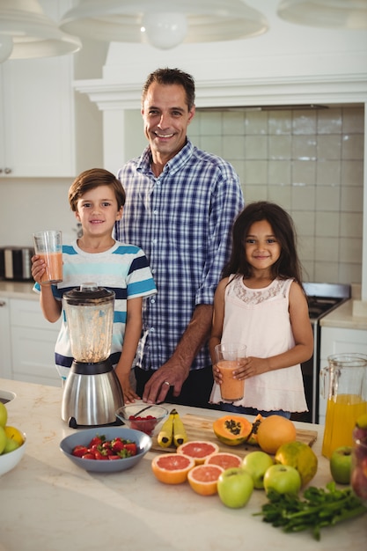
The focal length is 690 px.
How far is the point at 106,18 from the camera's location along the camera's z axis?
141 cm

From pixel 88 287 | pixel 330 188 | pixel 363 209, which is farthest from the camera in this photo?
pixel 330 188

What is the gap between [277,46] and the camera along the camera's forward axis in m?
3.04

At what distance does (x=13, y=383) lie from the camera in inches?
83.0

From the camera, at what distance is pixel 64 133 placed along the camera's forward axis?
12.5ft

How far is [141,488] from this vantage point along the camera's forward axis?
55.1 inches

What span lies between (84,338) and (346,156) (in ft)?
7.44

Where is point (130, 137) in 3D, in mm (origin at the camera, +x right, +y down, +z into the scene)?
(-267, -697, 3467)

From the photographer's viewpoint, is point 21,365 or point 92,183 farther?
point 21,365

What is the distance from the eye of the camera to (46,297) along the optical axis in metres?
2.07

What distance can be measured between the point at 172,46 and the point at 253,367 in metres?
0.97

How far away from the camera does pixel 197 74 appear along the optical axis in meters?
3.15

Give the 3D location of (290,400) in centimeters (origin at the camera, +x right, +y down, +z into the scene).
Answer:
(33, 38, 211)

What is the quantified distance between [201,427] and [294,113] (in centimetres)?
233

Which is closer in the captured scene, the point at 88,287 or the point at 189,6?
the point at 189,6

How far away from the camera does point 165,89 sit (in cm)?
223

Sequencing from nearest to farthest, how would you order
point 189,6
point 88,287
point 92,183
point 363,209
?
point 189,6 < point 88,287 < point 92,183 < point 363,209

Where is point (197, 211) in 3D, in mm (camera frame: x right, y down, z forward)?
(47, -215, 2307)

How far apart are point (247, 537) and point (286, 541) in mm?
68

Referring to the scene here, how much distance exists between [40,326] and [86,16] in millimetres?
2682

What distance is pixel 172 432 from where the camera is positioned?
1580mm

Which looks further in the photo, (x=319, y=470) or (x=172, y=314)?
(x=172, y=314)

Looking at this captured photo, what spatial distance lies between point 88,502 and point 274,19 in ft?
7.78
